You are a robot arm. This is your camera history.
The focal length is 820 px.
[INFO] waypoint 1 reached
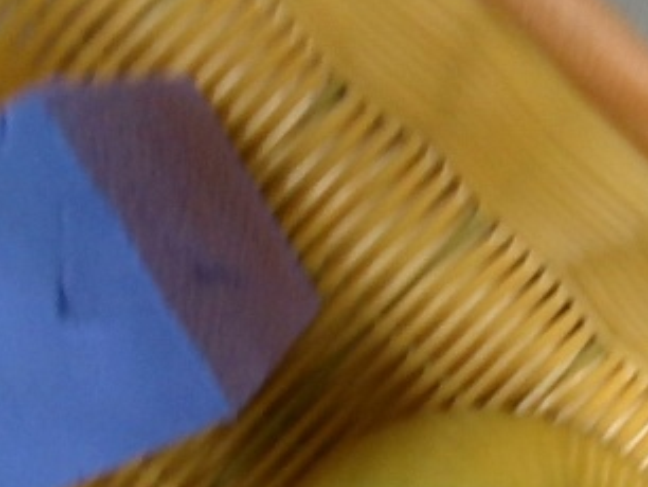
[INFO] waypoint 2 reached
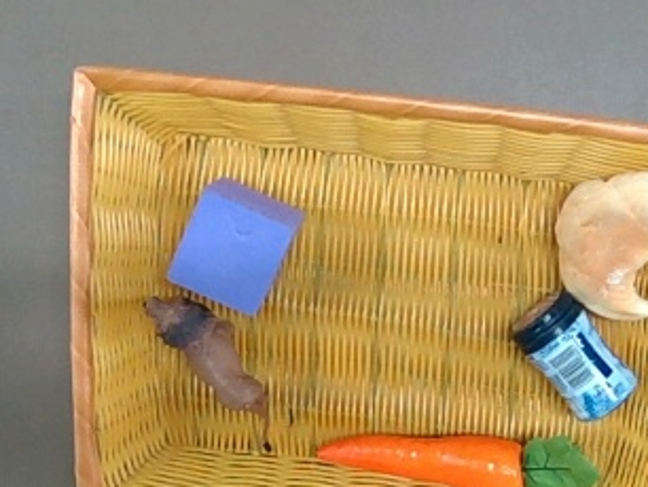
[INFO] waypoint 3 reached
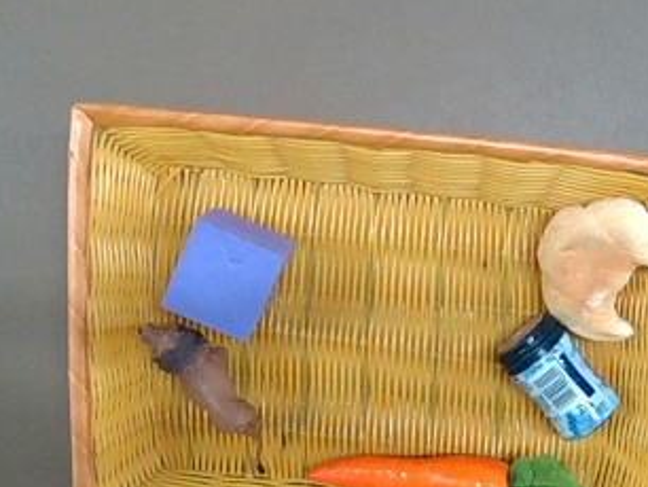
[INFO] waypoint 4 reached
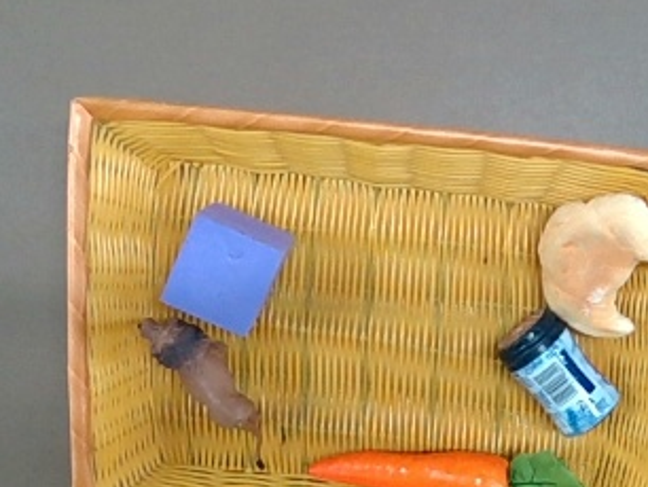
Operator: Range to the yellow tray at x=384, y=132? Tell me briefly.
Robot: Depth: 0.505 metres.
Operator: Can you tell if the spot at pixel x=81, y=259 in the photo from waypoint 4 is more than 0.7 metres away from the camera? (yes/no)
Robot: no
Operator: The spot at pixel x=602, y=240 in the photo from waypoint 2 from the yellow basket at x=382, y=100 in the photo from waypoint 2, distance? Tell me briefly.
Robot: Best guess: 0.158 metres.
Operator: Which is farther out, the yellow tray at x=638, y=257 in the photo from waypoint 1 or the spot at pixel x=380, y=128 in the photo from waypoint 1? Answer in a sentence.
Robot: The spot at pixel x=380, y=128 in the photo from waypoint 1 sits farther back.
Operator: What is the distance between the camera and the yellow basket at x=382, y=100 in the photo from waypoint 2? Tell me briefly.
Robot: Estimated at 0.488 metres.
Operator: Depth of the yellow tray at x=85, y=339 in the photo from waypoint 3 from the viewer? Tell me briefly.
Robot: Roughly 0.535 metres.
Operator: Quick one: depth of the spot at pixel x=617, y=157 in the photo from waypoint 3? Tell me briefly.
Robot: Roughly 0.492 metres from the viewpoint.
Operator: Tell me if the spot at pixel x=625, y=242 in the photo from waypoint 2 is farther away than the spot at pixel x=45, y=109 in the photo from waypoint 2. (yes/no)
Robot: no
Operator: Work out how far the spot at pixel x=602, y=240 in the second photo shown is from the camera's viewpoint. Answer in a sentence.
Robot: The depth is 0.489 metres.
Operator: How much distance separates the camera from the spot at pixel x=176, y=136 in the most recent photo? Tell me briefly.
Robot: About 0.538 metres.
